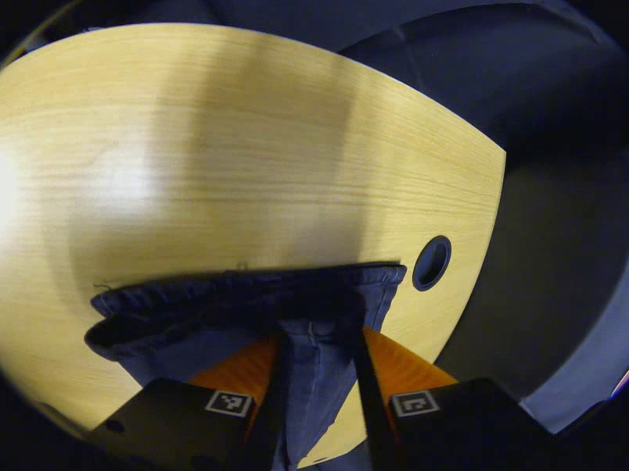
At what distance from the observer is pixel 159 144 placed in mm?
84

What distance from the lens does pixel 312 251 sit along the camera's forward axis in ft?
0.456

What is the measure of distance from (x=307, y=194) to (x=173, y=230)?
0.225 feet

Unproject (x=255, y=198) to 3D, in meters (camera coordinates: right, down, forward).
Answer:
(-0.028, -0.020, 0.114)

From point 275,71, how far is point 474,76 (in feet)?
0.994

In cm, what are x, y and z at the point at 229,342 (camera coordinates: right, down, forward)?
(-4.4, 6.2, 11.3)

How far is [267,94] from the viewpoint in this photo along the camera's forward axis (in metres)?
0.100

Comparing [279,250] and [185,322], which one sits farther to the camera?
[279,250]

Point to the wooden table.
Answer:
(183,162)

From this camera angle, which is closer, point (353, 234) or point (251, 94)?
point (251, 94)

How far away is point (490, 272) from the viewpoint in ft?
0.812

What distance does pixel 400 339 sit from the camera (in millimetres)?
226

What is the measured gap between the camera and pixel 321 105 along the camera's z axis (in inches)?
4.47

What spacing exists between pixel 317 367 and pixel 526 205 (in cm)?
28.0

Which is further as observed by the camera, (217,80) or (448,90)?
(448,90)

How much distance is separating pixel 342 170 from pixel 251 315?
9.9 centimetres

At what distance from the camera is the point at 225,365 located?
0.094 m

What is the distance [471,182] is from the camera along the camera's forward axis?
204 millimetres
